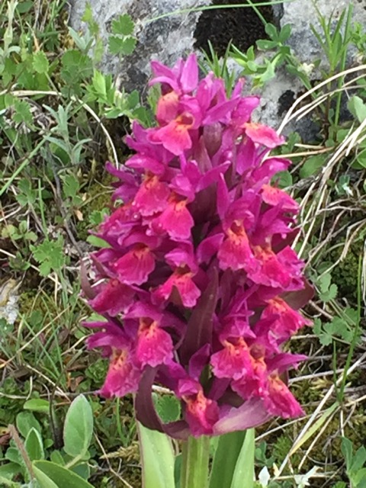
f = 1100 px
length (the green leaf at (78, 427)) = 0.7 inches
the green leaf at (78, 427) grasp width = 0.3 inches
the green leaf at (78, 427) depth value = 11.9 inches
